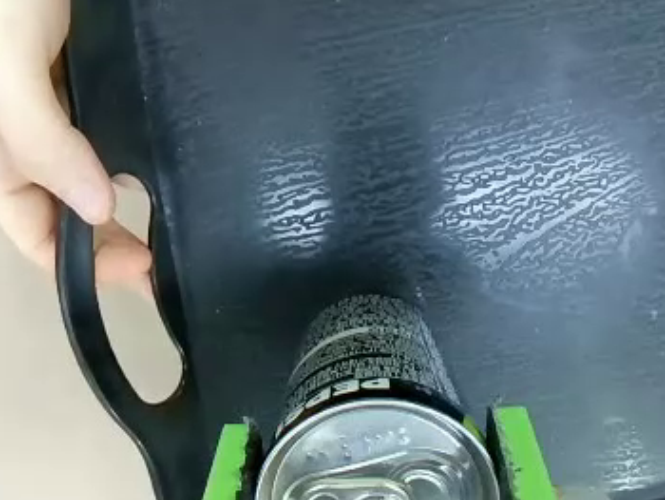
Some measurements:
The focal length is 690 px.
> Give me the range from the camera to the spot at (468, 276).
10.3 in
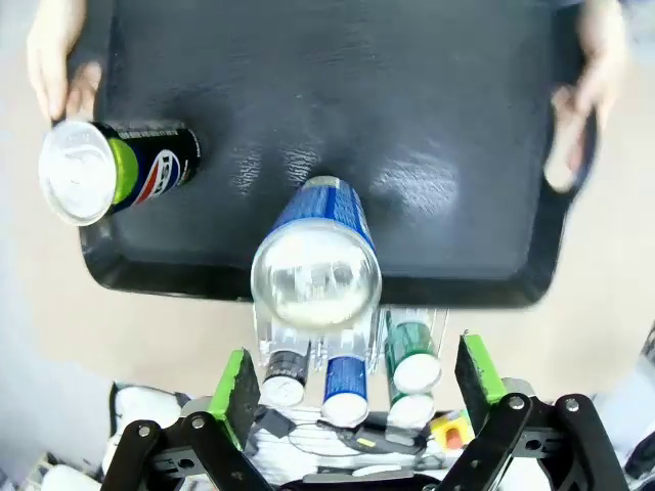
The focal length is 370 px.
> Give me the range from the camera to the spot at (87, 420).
75.1 in
